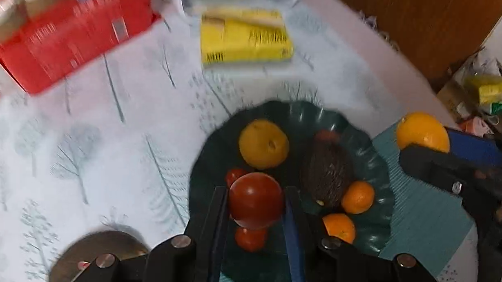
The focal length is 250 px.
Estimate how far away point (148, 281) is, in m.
0.06
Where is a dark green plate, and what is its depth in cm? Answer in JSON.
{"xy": [263, 272], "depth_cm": 22.8}
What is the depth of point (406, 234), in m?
0.27
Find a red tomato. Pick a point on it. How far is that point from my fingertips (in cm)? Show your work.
Where the fingertips would meet: pixel (250, 197), depth: about 13.1 cm
Red tomato: pixel (256, 198), depth: about 10.3 cm
Ahead = object depth - fingertip depth = 10.3 - 13.1 = -2.8 cm
Right of the fingertips: about 0.2 cm
Down from the fingertips: about -0.7 cm
Total distance = sqrt(ahead^2 + right^2 + down^2) = sqrt((-2.8)^2 + 0.2^2 + (-0.7)^2) = 2.9 cm
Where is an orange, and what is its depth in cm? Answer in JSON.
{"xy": [417, 128], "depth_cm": 10.8}
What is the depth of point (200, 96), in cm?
34.5
